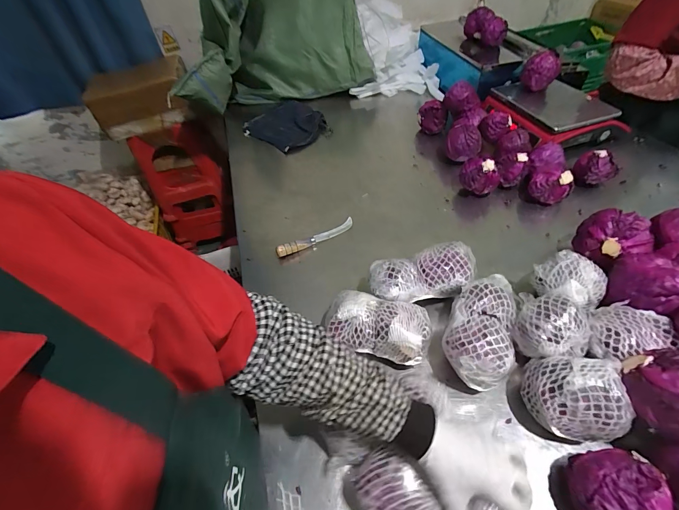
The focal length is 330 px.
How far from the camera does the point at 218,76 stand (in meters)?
1.134

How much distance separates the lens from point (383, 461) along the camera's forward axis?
0.408 m

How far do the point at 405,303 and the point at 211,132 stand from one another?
127.8 cm

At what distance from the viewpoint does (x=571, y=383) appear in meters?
0.444

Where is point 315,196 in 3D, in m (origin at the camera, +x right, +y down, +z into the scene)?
(-0.067, -0.165, 0.913)

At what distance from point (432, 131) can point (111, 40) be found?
4.355ft

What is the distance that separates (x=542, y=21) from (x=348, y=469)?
2.328 meters

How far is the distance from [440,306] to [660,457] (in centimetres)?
35.4

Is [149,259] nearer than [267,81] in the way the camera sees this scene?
Yes

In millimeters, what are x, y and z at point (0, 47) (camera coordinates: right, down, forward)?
(-1330, -812, 1276)

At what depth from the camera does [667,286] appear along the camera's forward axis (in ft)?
1.686

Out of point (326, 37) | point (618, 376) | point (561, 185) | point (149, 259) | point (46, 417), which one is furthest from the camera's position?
point (326, 37)

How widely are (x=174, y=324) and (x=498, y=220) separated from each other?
80.3 centimetres

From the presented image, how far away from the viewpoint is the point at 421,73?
4.306 ft

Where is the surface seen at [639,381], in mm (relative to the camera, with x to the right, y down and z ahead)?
(388, 163, 421)

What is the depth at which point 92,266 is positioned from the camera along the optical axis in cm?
18.3

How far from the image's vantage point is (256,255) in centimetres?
77.6

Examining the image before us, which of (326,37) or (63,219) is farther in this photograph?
(326,37)

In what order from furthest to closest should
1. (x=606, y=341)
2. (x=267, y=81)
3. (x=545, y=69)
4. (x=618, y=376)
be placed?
(x=267, y=81) → (x=545, y=69) → (x=606, y=341) → (x=618, y=376)

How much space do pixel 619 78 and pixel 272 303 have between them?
1.199 meters

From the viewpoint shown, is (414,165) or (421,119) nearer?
(414,165)

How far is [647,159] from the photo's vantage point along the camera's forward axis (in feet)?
2.980

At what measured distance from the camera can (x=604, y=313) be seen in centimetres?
54.1
